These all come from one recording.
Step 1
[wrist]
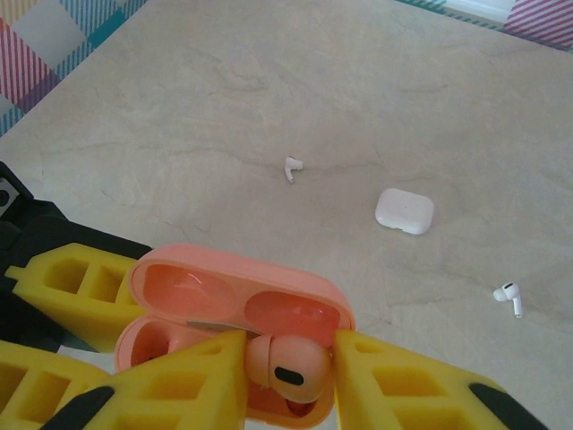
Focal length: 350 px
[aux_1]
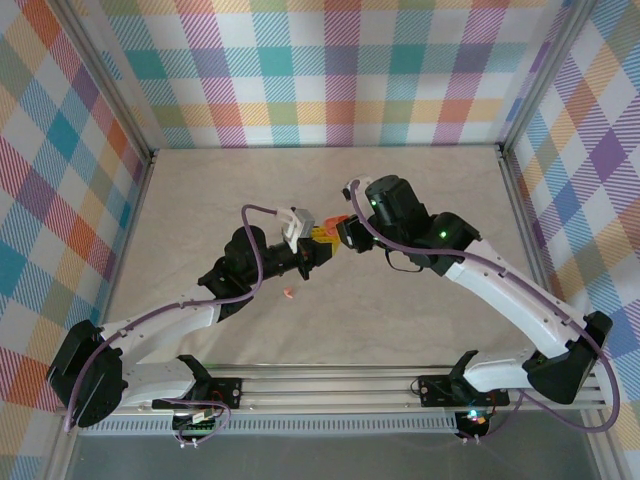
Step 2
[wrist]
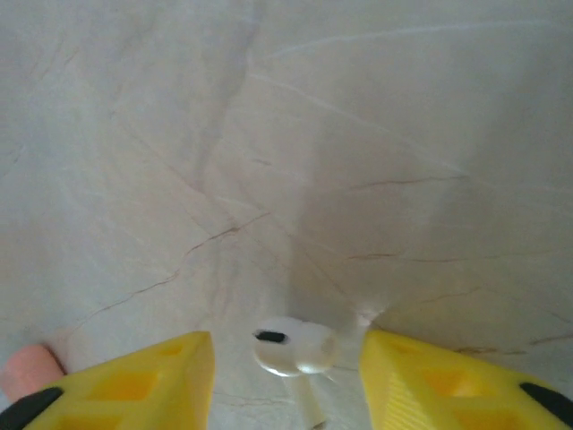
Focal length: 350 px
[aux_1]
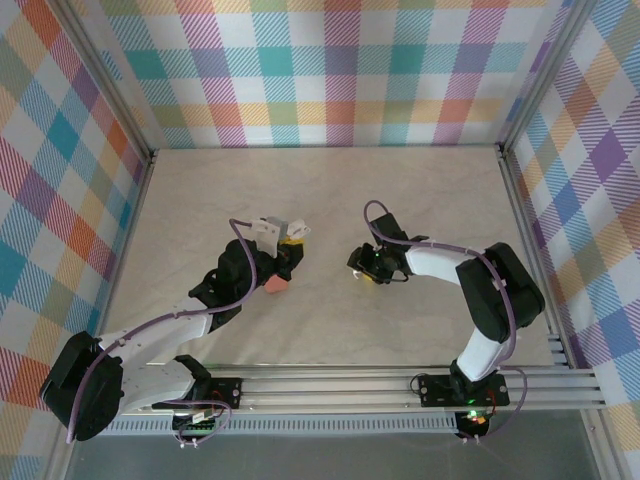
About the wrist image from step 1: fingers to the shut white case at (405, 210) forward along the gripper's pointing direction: 11 in
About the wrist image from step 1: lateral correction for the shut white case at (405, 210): Right
